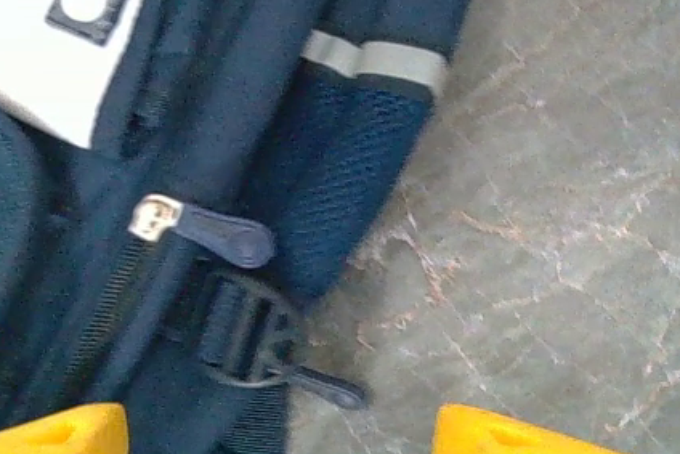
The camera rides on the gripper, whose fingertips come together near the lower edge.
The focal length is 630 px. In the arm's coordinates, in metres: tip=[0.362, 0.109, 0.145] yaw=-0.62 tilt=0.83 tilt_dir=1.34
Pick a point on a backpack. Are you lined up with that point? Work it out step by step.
Backpack: at (105, 77)
Going straight down, the gripper lands at: (434, 411)
Gap right in the picture ≈ -0.079 m
Gap up in the picture ≈ 0.100 m
Picture right, in the arm's axes = (cos(yaw), sin(yaw)) = (cos(-0.62), sin(-0.62)) = (0.814, -0.581)
Picture up, in the arm's axes = (-sin(yaw), cos(yaw)) = (0.581, 0.814)
Move = gap right * picture right + gap up * picture up = -0.079 * (0.814, -0.581) + 0.100 * (0.581, 0.814) = (-0.006, 0.127) m
Goal = tip + move = (0.362, 0.109) + (-0.006, 0.127) = (0.356, 0.236) m
Distance to move = sqrt((-0.006)^2 + 0.127^2) = 0.127 m
Lined up (within 0.02 m)? 0.127 >= 0.02, so no
